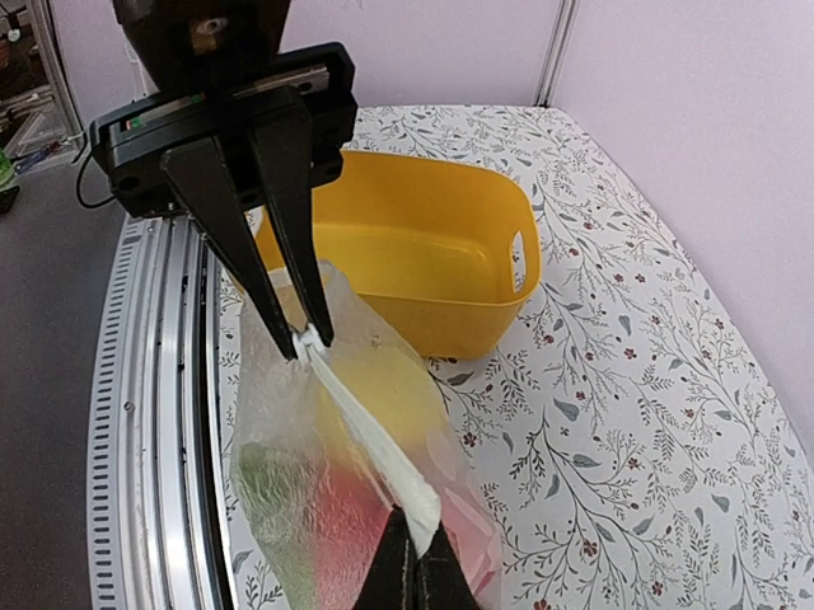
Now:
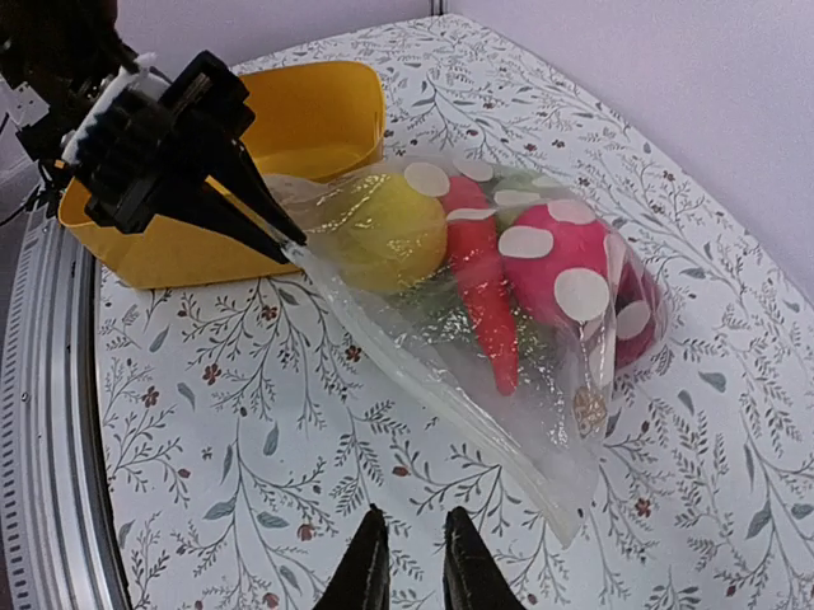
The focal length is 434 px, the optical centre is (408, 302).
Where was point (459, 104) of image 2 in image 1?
[564, 218]
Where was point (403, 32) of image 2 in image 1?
[514, 120]
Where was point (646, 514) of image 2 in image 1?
[658, 593]
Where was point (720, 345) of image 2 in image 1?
[731, 476]
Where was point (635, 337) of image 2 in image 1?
hidden
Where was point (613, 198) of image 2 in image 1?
[675, 339]
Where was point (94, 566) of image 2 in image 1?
[201, 583]
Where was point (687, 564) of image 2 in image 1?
out of view
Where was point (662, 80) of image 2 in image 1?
[734, 240]
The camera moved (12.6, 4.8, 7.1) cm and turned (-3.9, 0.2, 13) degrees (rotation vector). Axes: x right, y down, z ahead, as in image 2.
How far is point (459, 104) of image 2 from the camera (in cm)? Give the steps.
Same point in image 1: (564, 218)
Lens distortion: too large to triangulate
Depth ≈ 54.4 cm
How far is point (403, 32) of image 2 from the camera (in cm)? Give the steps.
Same point in image 1: (514, 120)
Lens distortion: too large to triangulate
Depth ≈ 71.6 cm
